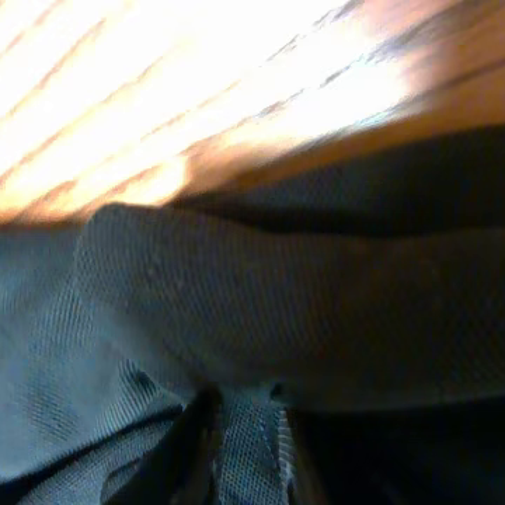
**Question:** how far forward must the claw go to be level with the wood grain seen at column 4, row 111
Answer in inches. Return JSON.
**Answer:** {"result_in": 1.3}

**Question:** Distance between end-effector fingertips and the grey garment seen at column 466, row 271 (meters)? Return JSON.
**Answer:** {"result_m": 0.052}

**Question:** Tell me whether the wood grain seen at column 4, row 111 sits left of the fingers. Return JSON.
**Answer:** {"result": true}

